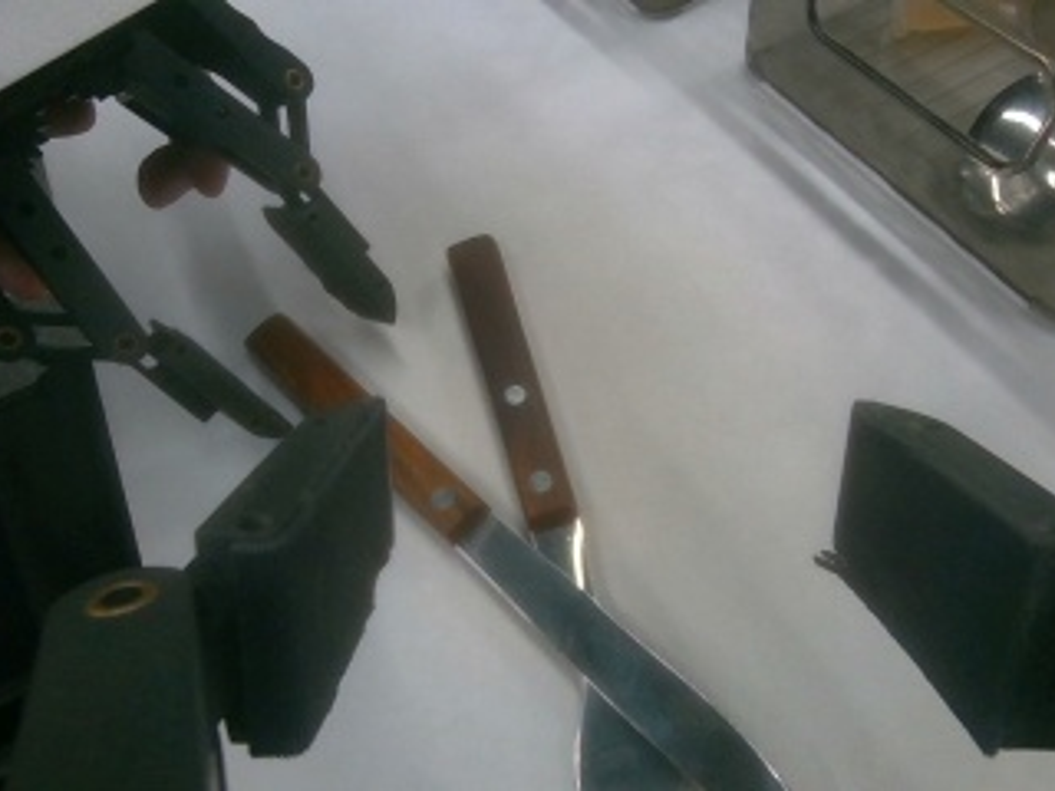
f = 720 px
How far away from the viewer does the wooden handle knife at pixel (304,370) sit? 20.9 cm
